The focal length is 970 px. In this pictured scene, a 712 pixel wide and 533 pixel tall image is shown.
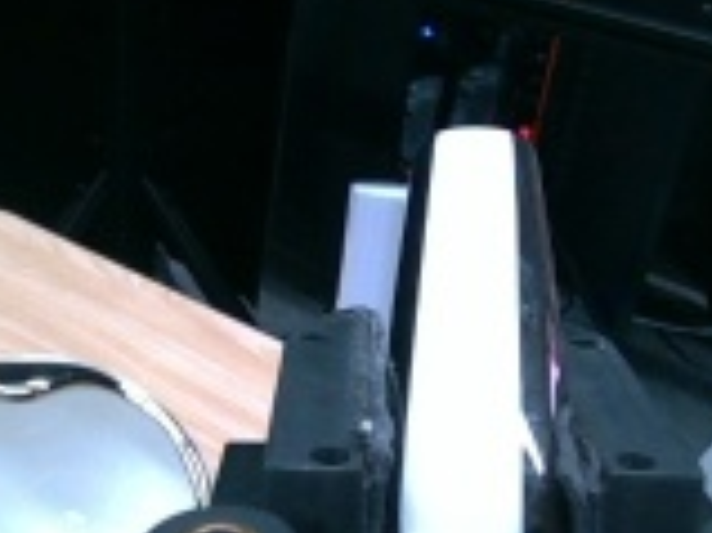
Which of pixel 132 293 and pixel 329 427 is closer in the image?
pixel 329 427

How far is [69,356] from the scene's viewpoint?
0.581 meters

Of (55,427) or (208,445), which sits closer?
(55,427)

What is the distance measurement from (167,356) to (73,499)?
20.7 cm

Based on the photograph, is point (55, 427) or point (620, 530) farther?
point (55, 427)

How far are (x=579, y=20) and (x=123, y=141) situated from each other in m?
0.758

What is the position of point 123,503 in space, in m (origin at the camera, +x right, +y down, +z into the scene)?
(-0.093, 0.095, 0.382)

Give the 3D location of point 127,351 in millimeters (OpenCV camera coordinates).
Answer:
(-139, 53, 593)

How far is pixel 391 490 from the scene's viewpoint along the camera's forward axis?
0.276ft

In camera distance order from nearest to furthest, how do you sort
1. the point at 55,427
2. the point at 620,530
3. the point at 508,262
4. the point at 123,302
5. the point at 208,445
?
the point at 620,530 < the point at 508,262 < the point at 55,427 < the point at 208,445 < the point at 123,302

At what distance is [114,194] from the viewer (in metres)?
1.579

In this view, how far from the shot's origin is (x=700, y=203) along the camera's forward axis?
2.016 metres

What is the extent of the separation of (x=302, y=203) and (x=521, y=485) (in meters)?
1.550

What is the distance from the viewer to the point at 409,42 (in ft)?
5.334

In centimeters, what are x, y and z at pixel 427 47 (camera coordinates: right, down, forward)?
(14.0, -42.2, 194.3)

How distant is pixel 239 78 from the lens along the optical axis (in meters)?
1.630

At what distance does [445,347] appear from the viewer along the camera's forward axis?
0.092 metres

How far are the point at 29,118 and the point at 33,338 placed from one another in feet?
2.939

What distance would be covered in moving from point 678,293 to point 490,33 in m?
0.677

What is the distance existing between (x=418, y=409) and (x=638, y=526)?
2.2 centimetres

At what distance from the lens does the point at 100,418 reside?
363mm

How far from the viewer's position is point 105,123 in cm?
154.1

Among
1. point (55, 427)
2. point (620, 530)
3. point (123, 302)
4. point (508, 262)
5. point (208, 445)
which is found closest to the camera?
point (620, 530)
